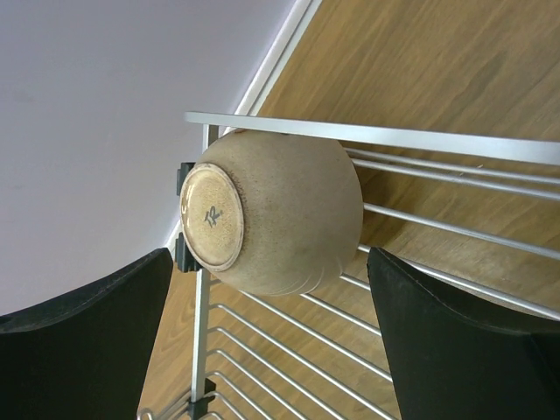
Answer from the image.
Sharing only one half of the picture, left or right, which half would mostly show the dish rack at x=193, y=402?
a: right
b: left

b

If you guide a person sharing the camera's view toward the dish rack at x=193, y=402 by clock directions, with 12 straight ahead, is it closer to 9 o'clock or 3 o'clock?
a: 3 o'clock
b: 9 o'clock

b

